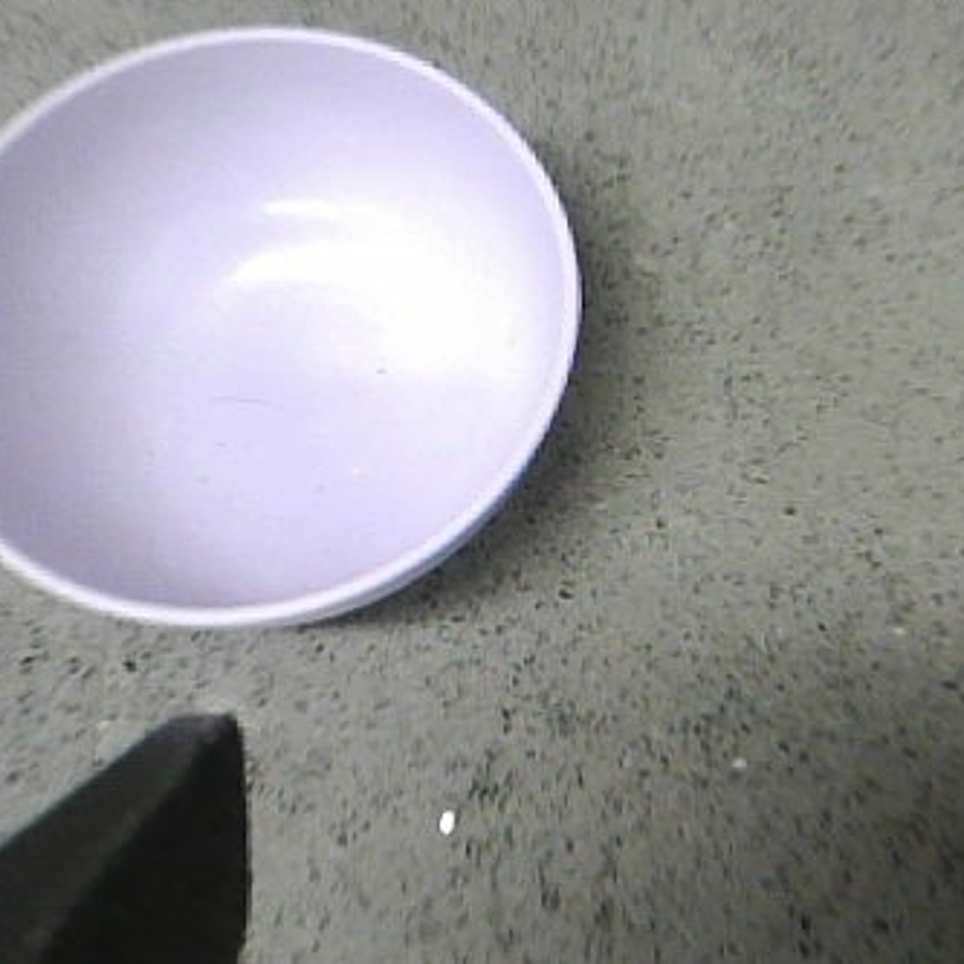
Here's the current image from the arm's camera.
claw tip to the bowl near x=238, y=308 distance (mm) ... 249
